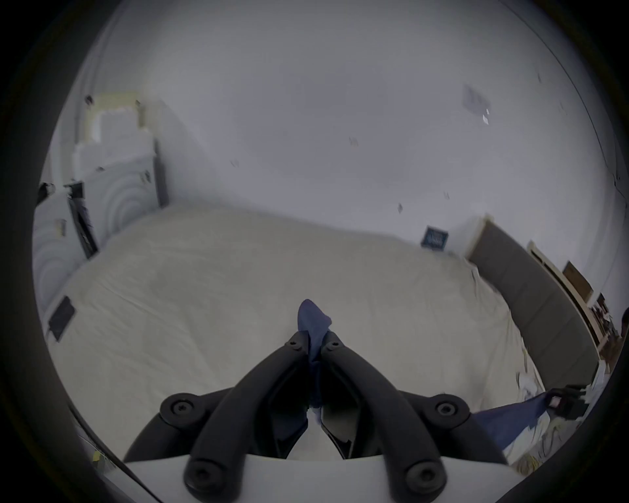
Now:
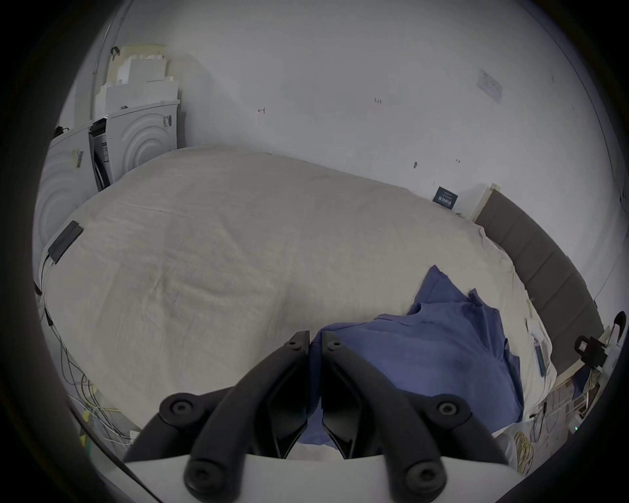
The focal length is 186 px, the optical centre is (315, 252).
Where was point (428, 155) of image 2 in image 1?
[413, 196]
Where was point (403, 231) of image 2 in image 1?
[378, 308]
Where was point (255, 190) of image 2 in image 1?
[221, 276]
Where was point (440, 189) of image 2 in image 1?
[429, 228]
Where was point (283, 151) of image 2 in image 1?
[261, 206]
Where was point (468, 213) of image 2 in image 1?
[461, 250]
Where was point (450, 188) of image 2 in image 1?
[439, 226]
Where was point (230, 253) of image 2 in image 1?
[194, 363]
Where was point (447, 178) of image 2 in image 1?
[436, 216]
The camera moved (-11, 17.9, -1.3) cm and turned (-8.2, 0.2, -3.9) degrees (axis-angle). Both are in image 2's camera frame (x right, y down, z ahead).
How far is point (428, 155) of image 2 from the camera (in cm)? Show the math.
Match in image 1: (413, 196)
Lens distortion: too large to triangulate
Depth: about 89.2 cm
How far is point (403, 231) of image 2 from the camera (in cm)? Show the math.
Match in image 1: (378, 308)
Lens distortion: too large to triangulate
Depth: about 57.5 cm
